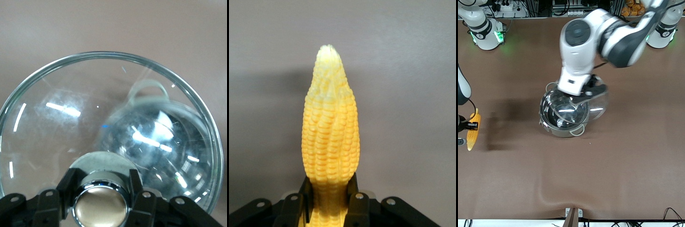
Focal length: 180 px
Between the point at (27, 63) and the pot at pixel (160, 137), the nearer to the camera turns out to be the pot at pixel (160, 137).
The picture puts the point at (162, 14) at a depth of 17.0 inches.
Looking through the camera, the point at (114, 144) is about 9.3 inches away.
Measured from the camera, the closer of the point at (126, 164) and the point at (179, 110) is the point at (126, 164).
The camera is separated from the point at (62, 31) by 17.6 inches.
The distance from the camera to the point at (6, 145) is 8.6 inches.
